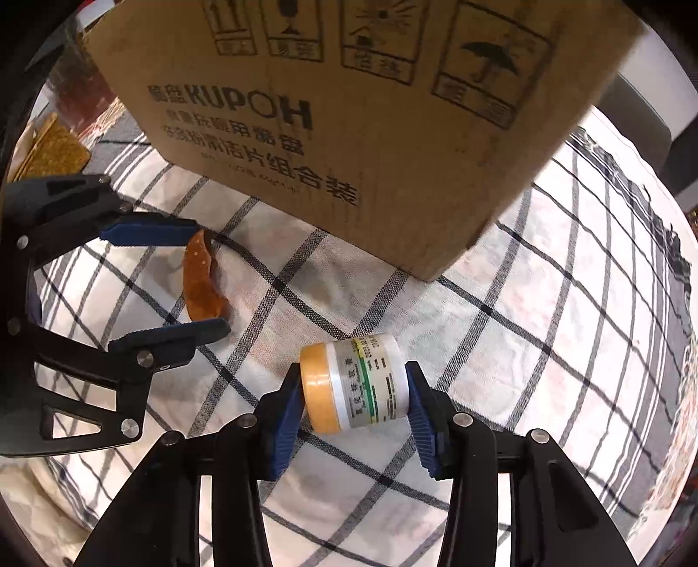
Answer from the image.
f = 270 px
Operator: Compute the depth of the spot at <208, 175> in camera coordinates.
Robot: 15.5 centimetres
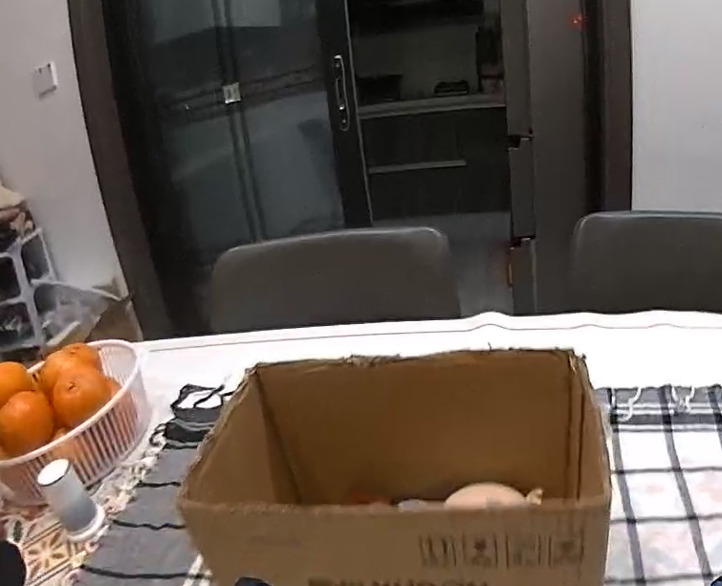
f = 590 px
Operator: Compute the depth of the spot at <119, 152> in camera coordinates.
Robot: 178.4 centimetres
